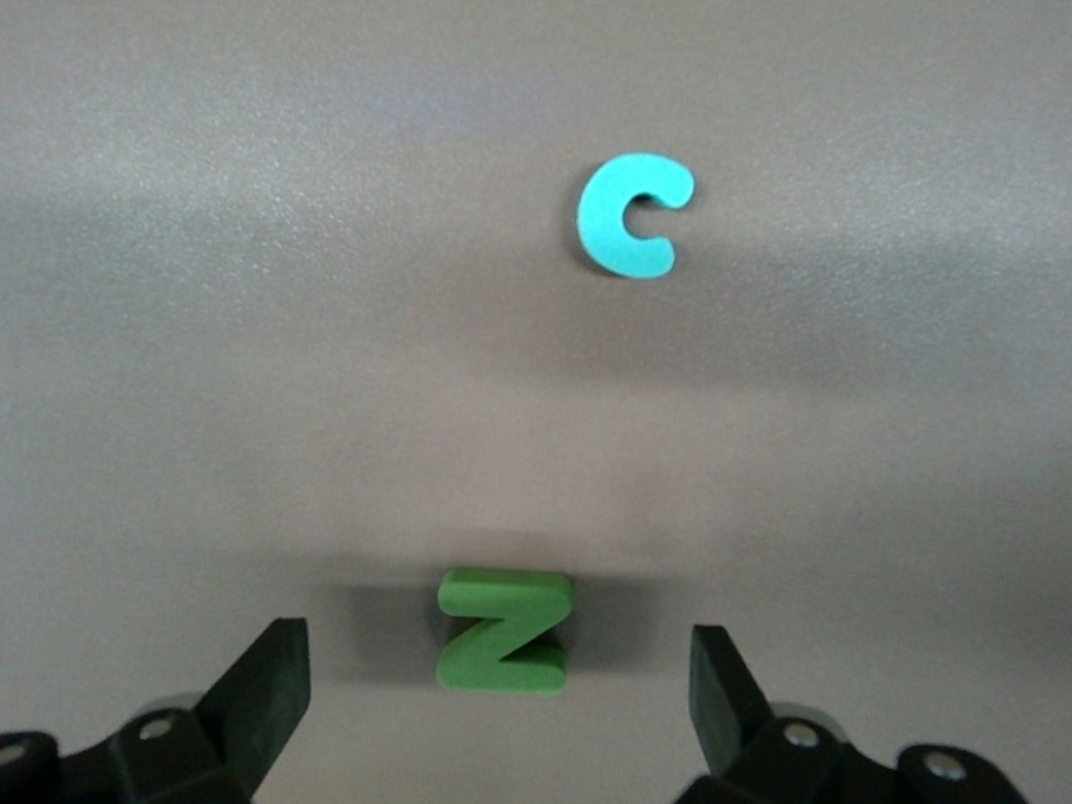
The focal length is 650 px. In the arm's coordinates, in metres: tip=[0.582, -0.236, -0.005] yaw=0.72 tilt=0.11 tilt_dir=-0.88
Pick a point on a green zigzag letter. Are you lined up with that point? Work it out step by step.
Green zigzag letter: at (496, 657)
Going straight down, the gripper lands at: (500, 654)
Offset right in the image ≈ 0.000 m
Offset up in the image ≈ 0.004 m
Image right, in the arm's axes = (cos(yaw), sin(yaw)) = (cos(0.72), sin(0.72)) = (0.752, 0.659)
Image up, in the arm's axes = (-sin(yaw), cos(yaw)) = (-0.659, 0.752)
Move = offset right × image right + offset up × image up = 0.000 × (0.752, 0.659) + 0.004 × (-0.659, 0.752) = (-0.003, 0.003) m
Target = tip + move = (0.582, -0.236) + (-0.003, 0.003) = (0.579, -0.233) m
Distance to move = √((-0.003)² + 0.003²) = 0.004 m
Lined up (within 0.02 m)? 0.004 < 0.02, so yes
